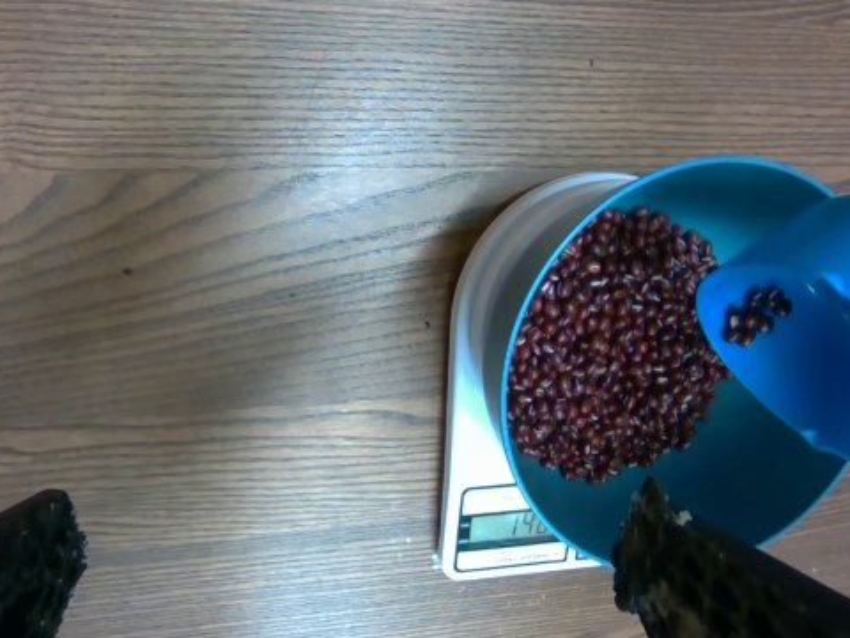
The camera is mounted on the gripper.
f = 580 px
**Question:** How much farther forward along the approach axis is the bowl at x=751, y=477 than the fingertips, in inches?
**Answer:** 5.2 inches

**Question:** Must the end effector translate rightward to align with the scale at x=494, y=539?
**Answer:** Yes

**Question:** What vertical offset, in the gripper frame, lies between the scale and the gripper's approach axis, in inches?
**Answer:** 7.0 inches down

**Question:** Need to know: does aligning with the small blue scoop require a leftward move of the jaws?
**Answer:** No

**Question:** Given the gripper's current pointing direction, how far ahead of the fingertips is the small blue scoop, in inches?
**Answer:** 3.2 inches

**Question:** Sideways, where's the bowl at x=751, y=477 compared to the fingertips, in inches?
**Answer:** 7.1 inches right

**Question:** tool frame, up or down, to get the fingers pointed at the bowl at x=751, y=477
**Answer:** Down

